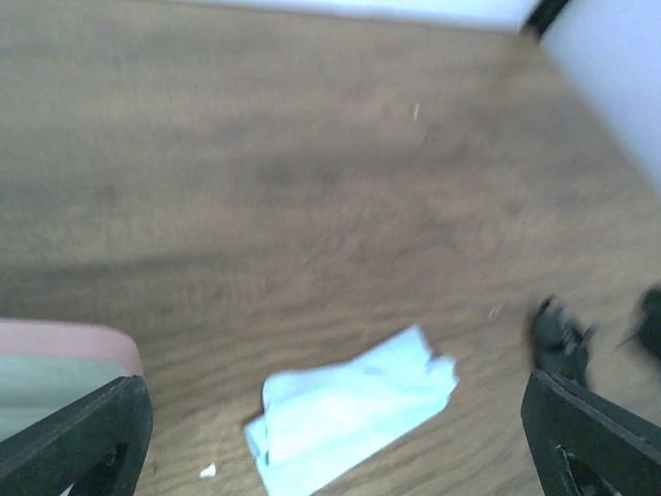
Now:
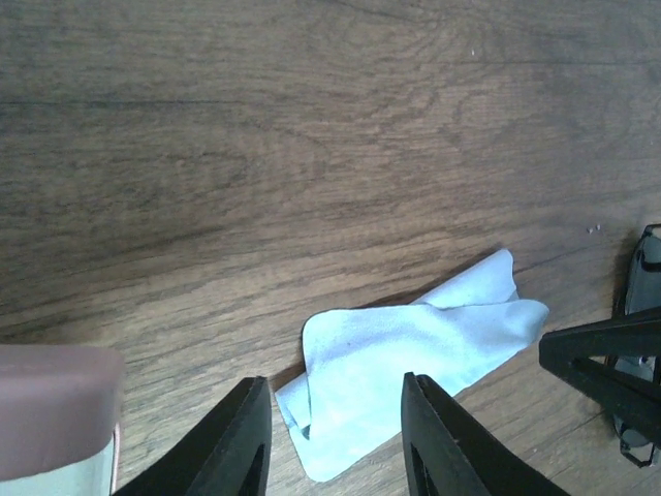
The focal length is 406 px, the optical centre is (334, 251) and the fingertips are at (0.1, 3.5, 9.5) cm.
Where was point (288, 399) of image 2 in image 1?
[251, 432]
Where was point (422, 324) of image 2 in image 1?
[355, 379]
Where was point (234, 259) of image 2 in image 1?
[216, 342]
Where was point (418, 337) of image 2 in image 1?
[352, 388]
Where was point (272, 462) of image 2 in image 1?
[243, 487]
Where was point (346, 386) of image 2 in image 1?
[298, 422]
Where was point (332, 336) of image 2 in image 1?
[284, 386]
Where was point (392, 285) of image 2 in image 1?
[328, 355]
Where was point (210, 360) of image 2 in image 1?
[199, 406]
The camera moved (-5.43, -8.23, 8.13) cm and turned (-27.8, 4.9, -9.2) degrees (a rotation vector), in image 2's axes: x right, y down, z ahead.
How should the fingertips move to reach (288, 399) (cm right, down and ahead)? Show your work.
Same point in image 1: (251, 432)
Lens distortion: small
Corrected for the turn = (251, 432) rotated by (27.8, -4.9, 9.2) degrees = (211, 209)
Parallax in y = 209 - 399 = -190 px
Pixels from centre = 209 - 251 = -42 px
Depth = (focal length × move down - pixels from centre × move ahead) / parallax = (406 × (-8.23) - (-42) × 8.13) / (-190) = (-3341.38 - (-341.46)) / (-190) = -2999.92 / (-190) = 15.8 cm
Right of the camera = (x - centre x) × depth / focal length = (288 - 334) × 15.8 / 406 = -1.8 cm
Down from the camera = (y - centre y) × depth / focal length = (399 - 251) × 15.8 / 406 = 5.8 cm
From the fingertips = (right, down, depth) - fingertips = (-1.8, 5.8, 15.8) - (0.1, 3.5, 9.5) = (-1.9, 2.3, 6.3) cm
Between the fingers? no
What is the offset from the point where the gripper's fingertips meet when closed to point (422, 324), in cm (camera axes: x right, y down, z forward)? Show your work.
Same point in image 1: (355, 379)
Lens distortion: small
Corrected for the turn = (355, 379) rotated by (27.8, -4.9, 9.2) degrees = (315, 177)
Parallax in y = 177 - 324 = -147 px
Pixels from centre = 177 - 251 = -74 px
Depth = (focal length × move down - pixels from centre × move ahead) / parallax = (406 × (-8.23) - (-74) × 8.13) / (-147) = (-3341.38 - (-601.62)) / (-147) = -2739.76 / (-147) = 18.6 cm
Right of the camera = (x - centre x) × depth / focal length = (422 - 334) × 18.6 / 406 = 4.0 cm
Down from the camera = (y - centre y) × depth / focal length = (324 - 251) × 18.6 / 406 = 3.3 cm
From the fingertips = (right, down, depth) - fingertips = (4.0, 3.3, 18.6) - (0.1, 3.5, 9.5) = (3.9, -0.2, 9.1) cm
Between the fingers? no
